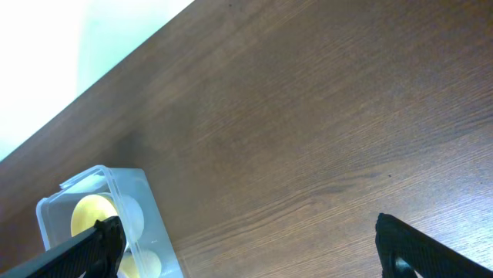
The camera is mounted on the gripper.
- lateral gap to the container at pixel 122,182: left by 8.3 in
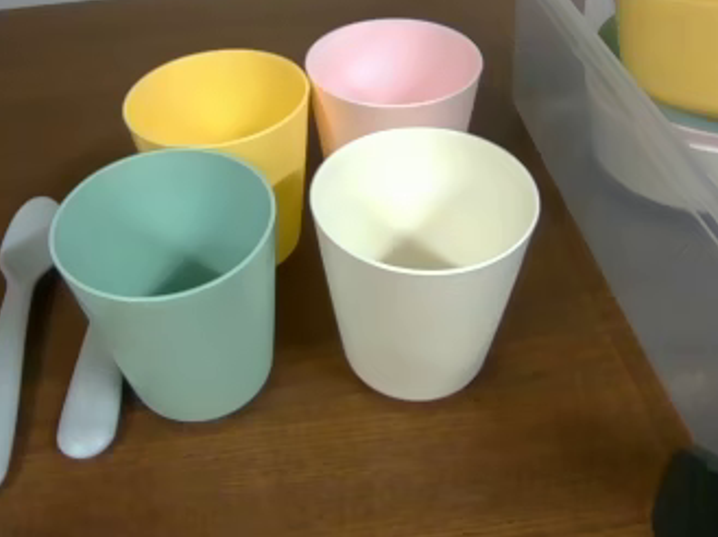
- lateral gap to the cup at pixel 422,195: right by 1.5 in
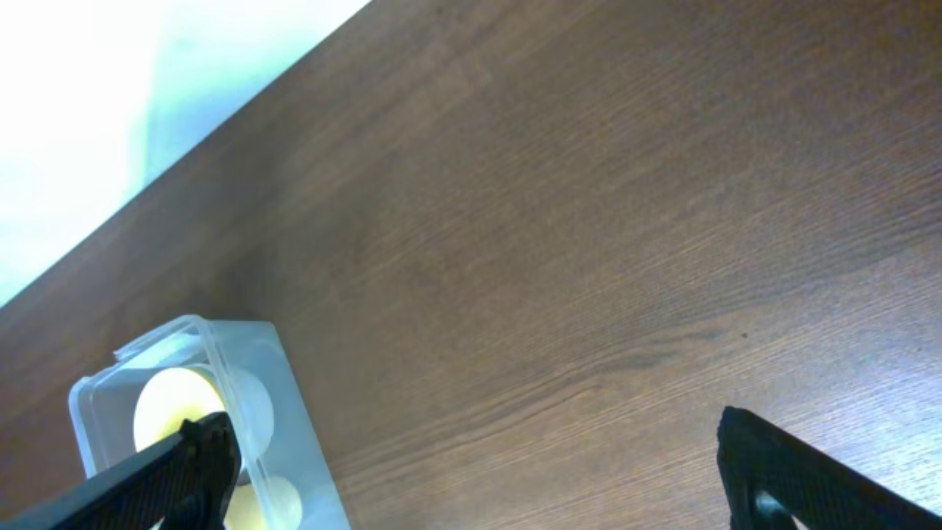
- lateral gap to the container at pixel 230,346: left by 8.3 in
